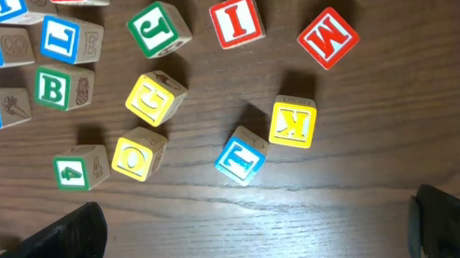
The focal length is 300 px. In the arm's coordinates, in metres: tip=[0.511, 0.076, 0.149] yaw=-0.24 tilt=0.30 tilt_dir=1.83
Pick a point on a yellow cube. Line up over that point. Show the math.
Yellow cube: at (295, 111)
Going straight down, the gripper lands at: (275, 129)
Gap right in the picture ≈ 0.013 m
Gap up in the picture ≈ 0.014 m
Picture right, in the arm's axes = (cos(yaw), sin(yaw)) = (cos(-0.24), sin(-0.24)) = (0.971, -0.238)
Picture up, in the arm's axes = (-sin(yaw), cos(yaw)) = (0.238, 0.971)
Move = gap right × picture right + gap up × picture up = 0.013 × (0.971, -0.238) + 0.014 × (0.238, 0.971) = (0.016, 0.011) m
Target = tip + move = (0.511, 0.076) + (0.016, 0.011) = (0.527, 0.087) m
Length of the move = √(0.016² + 0.011²) = 0.019 m
Lined up to begin with (within 0.02 m)? 0.019 < 0.02, so yes
